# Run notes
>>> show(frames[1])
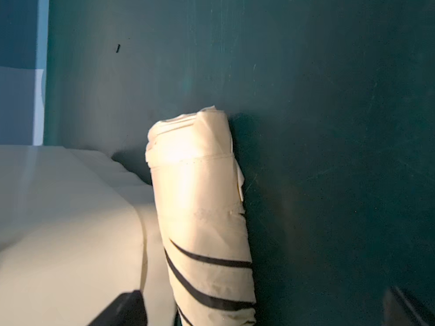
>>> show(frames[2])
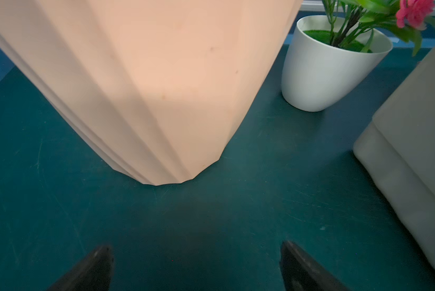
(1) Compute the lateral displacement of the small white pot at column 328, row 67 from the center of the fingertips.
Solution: Right: 13.9 cm
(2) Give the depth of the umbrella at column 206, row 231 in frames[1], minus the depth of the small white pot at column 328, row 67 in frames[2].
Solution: -2.7 cm
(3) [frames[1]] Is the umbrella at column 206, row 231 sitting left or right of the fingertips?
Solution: Left
